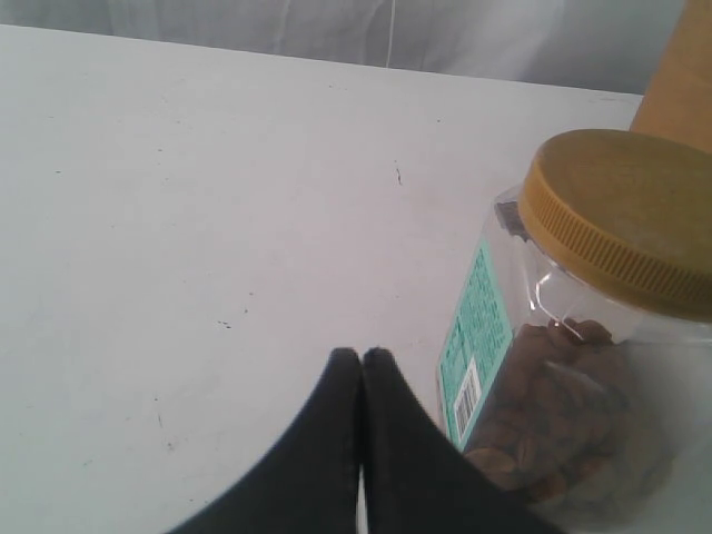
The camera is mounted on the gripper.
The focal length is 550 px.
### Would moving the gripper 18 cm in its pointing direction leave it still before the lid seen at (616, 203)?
no

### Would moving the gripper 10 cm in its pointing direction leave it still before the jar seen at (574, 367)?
no

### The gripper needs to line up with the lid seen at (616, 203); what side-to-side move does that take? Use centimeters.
right by 8.5 cm

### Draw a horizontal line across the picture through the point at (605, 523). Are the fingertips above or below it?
above

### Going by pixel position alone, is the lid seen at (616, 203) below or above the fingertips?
above

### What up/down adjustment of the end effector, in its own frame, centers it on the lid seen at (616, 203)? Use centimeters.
up by 2.0 cm

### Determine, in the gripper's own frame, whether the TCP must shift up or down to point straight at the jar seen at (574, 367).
down

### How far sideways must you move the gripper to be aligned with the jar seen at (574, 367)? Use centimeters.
right by 7.3 cm

